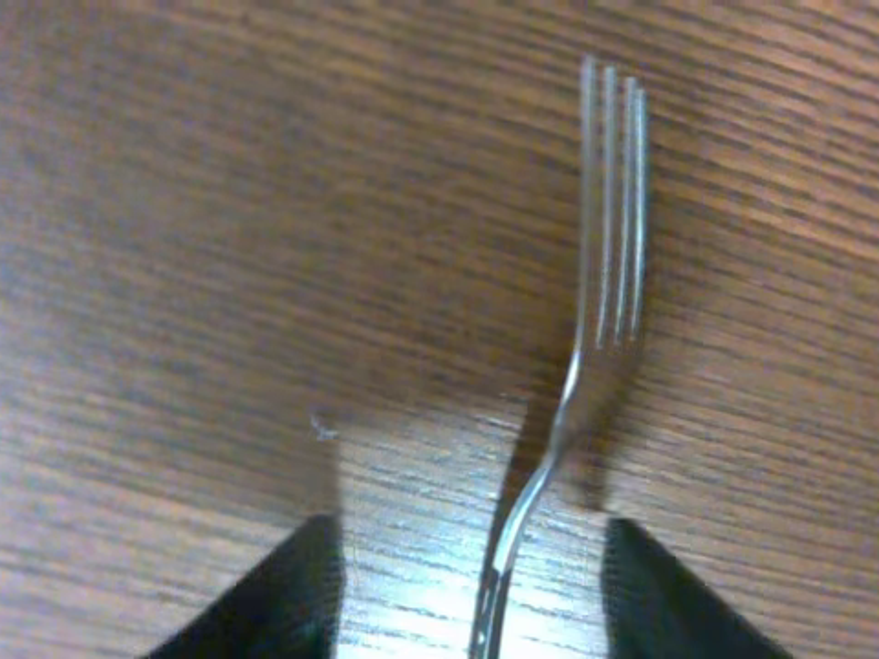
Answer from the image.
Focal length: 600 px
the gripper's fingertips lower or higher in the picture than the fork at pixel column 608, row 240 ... lower
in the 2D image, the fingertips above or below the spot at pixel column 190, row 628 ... above
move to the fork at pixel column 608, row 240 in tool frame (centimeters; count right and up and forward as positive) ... (+2.3, +4.4, +2.2)
